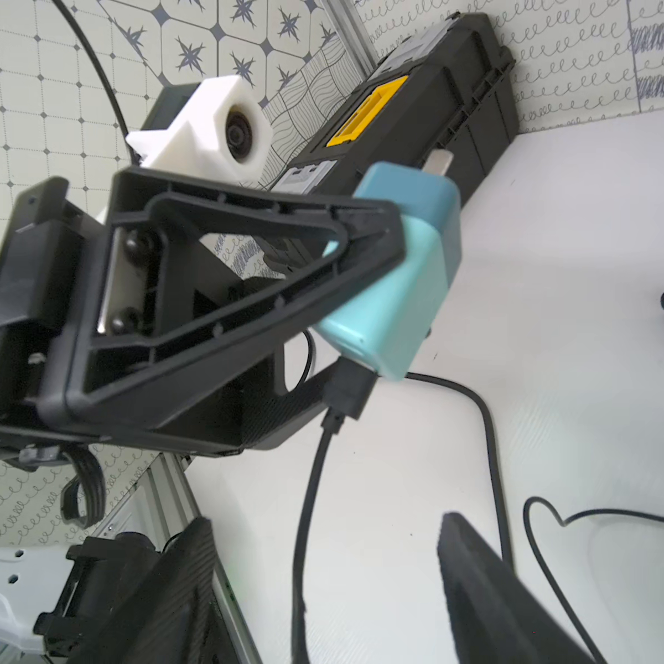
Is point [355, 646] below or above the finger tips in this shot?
Below.
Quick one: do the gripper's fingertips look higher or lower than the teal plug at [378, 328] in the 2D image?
Lower.
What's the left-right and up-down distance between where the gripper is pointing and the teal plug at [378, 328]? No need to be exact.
0 inches right and 2 inches up.
